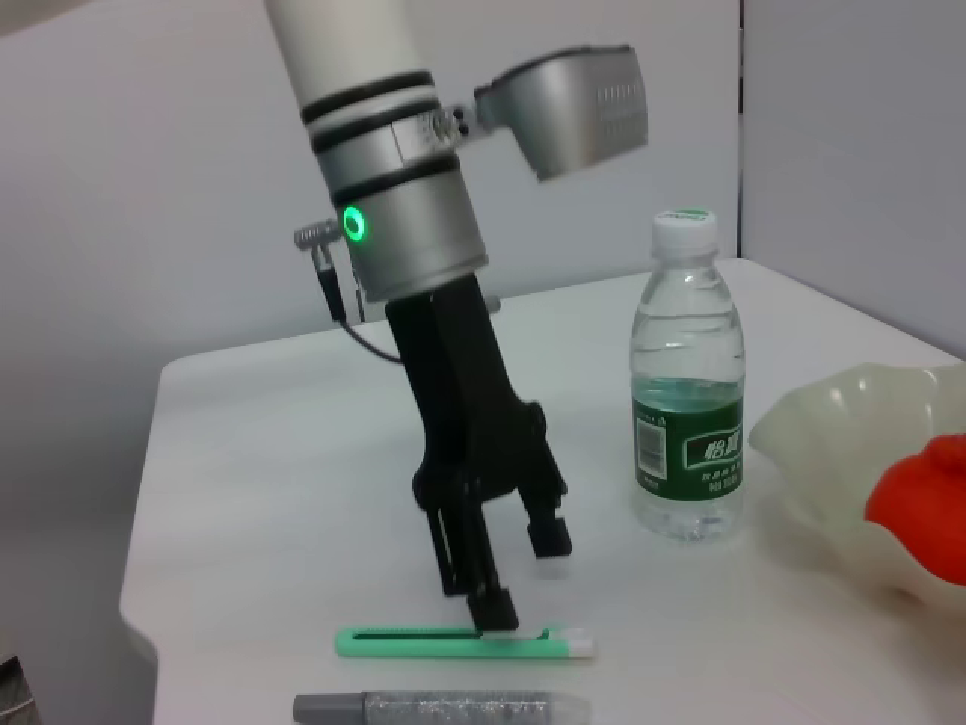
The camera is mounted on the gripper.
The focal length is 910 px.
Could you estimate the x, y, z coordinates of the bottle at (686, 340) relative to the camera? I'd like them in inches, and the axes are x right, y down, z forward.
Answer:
(3.9, -0.5, 18.4)
